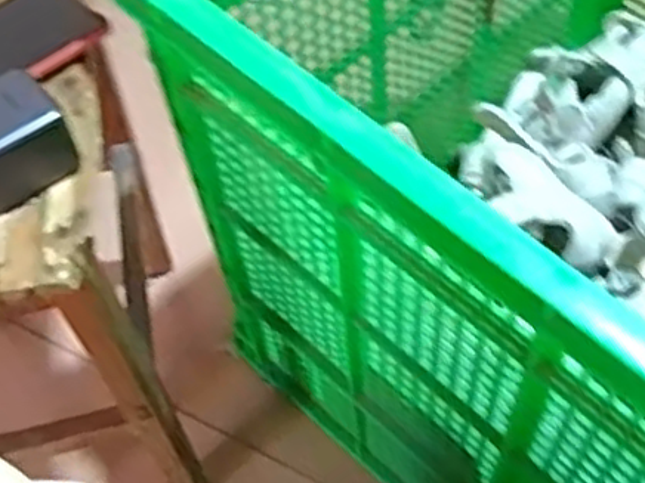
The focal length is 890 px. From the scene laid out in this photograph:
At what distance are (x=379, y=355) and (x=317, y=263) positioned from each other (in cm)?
9.0

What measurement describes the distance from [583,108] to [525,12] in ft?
0.433

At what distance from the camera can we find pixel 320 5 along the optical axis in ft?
2.467

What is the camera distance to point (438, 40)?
3.023 feet

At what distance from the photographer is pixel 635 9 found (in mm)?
1087

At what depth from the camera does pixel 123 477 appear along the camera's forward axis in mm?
893

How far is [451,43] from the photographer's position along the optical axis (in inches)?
37.02

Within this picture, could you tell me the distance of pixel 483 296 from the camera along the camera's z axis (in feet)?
1.662

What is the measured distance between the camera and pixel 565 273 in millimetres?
410

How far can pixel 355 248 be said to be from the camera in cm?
60.4

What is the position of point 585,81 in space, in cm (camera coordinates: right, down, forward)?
(32.6, -19.7, 109.1)

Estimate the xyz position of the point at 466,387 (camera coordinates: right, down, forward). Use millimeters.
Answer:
(102, 103, 615)

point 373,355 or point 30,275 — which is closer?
point 30,275

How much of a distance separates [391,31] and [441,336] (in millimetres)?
381

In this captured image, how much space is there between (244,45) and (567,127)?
1.983 ft

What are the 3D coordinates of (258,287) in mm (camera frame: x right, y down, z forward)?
(-57, 42, 814)

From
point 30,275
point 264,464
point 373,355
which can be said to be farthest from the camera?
point 264,464

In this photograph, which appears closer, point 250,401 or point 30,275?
point 30,275

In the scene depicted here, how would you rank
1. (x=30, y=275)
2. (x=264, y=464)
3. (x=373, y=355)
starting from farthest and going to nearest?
(x=264, y=464) > (x=373, y=355) > (x=30, y=275)

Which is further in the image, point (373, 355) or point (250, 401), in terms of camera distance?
point (250, 401)

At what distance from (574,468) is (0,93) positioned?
422 millimetres

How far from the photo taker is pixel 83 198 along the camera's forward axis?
562 mm

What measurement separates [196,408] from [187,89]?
1.497 feet
